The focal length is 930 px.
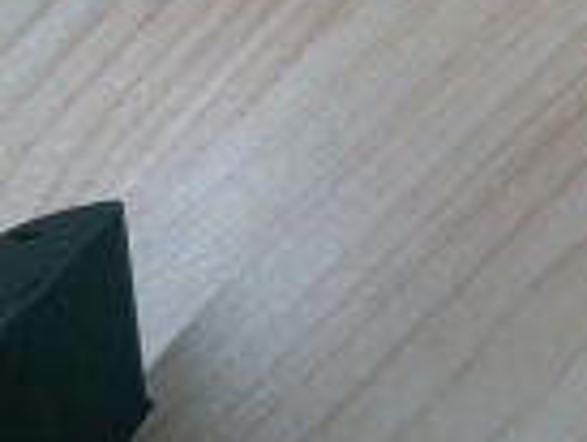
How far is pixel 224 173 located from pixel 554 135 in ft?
0.135

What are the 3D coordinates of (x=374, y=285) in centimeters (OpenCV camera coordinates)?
(1.0, 0.7, 10.8)

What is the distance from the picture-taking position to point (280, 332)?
4.20 inches

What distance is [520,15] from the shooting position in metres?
0.123

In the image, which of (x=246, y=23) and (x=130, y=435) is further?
(x=246, y=23)

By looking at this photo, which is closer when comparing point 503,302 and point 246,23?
point 503,302

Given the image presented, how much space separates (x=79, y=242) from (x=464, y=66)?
0.058 m

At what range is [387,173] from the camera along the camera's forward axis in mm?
114

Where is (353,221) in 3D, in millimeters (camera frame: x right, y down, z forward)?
(8, 0, 112)

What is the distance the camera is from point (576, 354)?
0.330ft

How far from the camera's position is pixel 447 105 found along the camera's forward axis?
118 mm

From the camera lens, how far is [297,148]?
118 millimetres

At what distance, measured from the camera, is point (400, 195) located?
113 mm

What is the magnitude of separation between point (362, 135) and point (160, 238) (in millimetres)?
28

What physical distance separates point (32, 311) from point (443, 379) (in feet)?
0.149

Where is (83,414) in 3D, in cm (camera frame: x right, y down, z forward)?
(-1.8, 1.7, 8.5)

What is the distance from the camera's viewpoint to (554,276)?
10.5 centimetres

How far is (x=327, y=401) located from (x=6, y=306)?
39 millimetres

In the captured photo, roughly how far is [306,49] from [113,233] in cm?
4.4

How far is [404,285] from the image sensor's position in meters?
0.107
